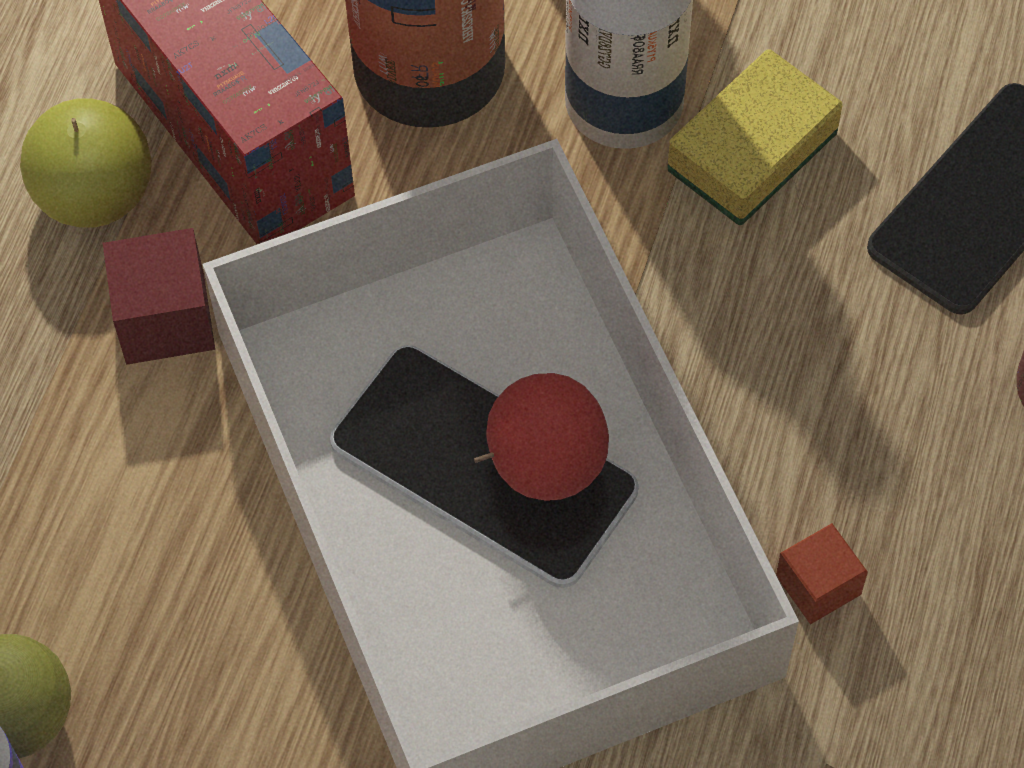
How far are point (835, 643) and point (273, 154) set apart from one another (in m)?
0.388

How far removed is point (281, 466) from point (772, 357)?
10.94 inches

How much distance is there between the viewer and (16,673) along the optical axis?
1.246 m

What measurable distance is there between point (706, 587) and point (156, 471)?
0.976 ft

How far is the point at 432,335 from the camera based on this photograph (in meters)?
1.391

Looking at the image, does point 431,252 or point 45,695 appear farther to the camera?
point 431,252

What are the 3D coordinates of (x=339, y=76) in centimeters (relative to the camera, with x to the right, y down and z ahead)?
(-9.9, -17.7, 147.4)

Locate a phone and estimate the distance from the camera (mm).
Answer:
[963,211], 1419 mm

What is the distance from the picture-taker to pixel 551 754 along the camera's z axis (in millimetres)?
1257

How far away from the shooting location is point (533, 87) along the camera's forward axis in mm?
1469

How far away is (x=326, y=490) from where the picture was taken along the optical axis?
1.348 metres

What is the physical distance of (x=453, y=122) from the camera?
57.34 inches

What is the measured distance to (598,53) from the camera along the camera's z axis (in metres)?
1.374

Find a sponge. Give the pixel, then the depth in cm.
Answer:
(754,136), 141.4 cm

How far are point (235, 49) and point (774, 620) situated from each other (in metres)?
0.417

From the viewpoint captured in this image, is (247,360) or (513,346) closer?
(247,360)

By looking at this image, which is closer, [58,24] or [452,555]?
[452,555]

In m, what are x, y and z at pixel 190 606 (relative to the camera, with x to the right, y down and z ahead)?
(-0.166, 0.115, 1.322)

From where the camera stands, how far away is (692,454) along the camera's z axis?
4.277 feet
